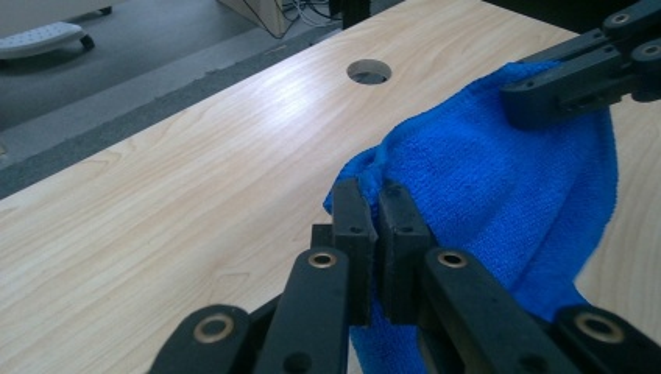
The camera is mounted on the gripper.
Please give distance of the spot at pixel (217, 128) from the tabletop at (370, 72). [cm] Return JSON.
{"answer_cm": 17.7}

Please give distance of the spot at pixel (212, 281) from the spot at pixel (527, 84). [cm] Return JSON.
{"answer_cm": 20.7}

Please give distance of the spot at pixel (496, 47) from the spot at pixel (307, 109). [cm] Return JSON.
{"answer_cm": 24.9}

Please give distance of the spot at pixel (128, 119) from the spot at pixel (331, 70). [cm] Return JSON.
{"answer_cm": 110.7}

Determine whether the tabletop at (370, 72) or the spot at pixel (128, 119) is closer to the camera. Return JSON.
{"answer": "tabletop at (370, 72)"}

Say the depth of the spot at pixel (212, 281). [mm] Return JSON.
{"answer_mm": 222}

